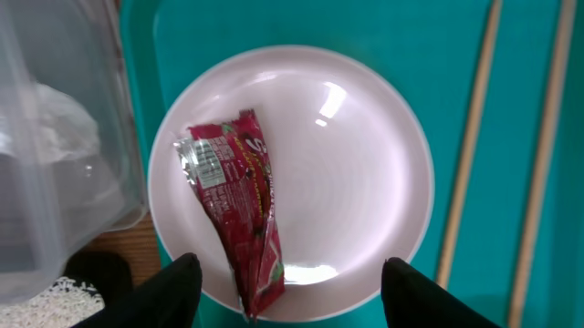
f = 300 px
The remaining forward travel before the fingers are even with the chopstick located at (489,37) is 151 mm.
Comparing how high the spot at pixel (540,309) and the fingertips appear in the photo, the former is lower.
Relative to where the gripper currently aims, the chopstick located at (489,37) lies 136 mm to the right and 62 mm up.
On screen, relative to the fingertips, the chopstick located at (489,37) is higher.
